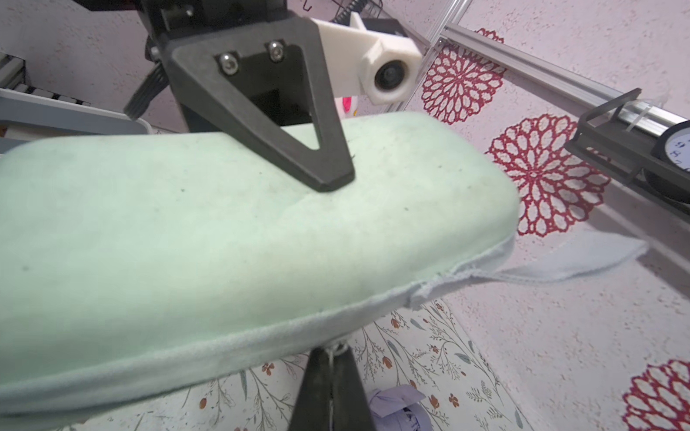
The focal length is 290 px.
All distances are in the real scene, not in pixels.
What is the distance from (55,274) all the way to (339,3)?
2.102 feet

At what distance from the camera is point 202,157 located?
10.3 centimetres

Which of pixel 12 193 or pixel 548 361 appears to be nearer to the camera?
pixel 12 193

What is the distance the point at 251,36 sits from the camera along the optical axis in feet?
0.400

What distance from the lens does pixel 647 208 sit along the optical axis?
1.462 feet

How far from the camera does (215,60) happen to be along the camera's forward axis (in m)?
0.113

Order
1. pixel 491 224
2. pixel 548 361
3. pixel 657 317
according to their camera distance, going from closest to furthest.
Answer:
pixel 491 224 < pixel 657 317 < pixel 548 361

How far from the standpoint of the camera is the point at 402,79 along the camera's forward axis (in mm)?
187

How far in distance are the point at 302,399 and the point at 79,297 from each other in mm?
58

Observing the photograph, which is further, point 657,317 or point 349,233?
point 657,317

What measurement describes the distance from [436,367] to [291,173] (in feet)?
1.476

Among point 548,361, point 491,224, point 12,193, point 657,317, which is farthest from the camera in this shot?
point 548,361

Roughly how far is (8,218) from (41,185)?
0.040 feet

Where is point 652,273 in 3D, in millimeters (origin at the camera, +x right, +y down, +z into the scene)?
(429, 74, 435)

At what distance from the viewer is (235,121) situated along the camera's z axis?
4.29 inches

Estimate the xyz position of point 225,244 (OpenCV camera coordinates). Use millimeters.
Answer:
(-34, 7, 82)

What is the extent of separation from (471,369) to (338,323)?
0.499 meters

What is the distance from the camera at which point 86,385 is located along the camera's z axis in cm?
6.9

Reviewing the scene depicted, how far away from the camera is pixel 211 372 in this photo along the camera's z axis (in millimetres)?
80

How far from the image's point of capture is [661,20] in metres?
0.439

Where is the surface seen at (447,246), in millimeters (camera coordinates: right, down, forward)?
(36, 10, 105)

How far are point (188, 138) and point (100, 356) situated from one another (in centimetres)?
7.1

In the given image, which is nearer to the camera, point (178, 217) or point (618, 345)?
point (178, 217)
